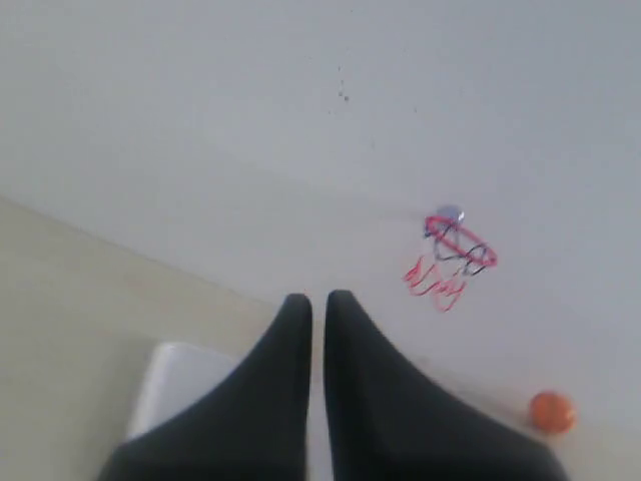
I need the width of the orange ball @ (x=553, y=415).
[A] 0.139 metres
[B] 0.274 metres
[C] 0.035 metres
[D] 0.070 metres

D

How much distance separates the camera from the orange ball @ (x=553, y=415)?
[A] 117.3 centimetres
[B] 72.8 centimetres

B

